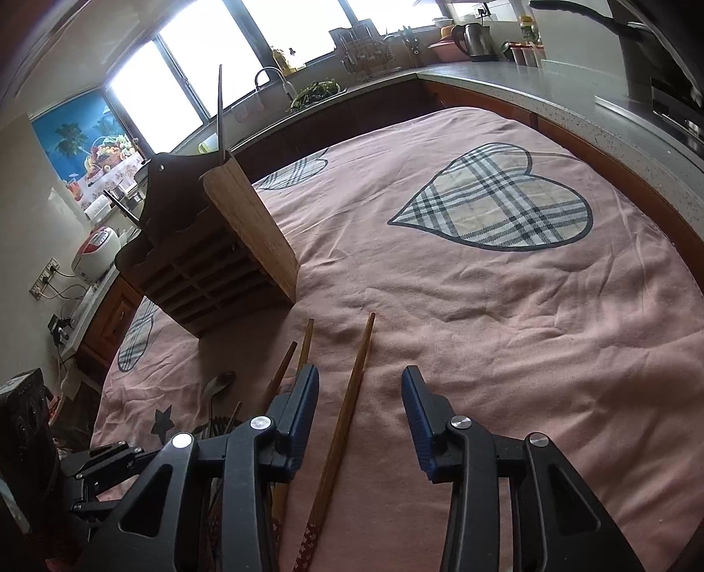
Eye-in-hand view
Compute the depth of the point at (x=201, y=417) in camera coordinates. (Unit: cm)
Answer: Its depth is about 19.8 cm.
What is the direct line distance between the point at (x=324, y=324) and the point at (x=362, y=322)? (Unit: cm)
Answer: It comes to 3.1 cm.
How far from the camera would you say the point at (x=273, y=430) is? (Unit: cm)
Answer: Around 7.5 cm.
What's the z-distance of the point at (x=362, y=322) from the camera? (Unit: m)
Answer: Around 0.197 m.
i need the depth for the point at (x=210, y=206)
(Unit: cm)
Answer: 16.4 cm, roughly.
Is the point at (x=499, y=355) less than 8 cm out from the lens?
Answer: no
